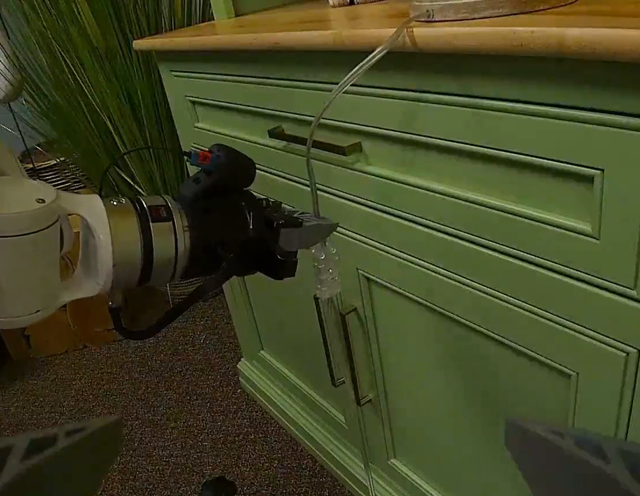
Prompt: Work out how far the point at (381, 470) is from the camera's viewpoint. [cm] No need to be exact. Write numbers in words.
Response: Ninety centimetres.

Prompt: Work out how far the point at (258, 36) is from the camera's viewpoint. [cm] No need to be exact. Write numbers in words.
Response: Sixty-four centimetres.

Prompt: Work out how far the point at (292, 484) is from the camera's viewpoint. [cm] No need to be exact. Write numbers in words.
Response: One hundred three centimetres.

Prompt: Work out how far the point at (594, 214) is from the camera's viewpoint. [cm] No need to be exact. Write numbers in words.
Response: Forty centimetres.

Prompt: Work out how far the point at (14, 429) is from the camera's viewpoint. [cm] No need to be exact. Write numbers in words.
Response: One hundred thirty centimetres.

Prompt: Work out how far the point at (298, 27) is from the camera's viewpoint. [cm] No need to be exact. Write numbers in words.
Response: Sixty-two centimetres.

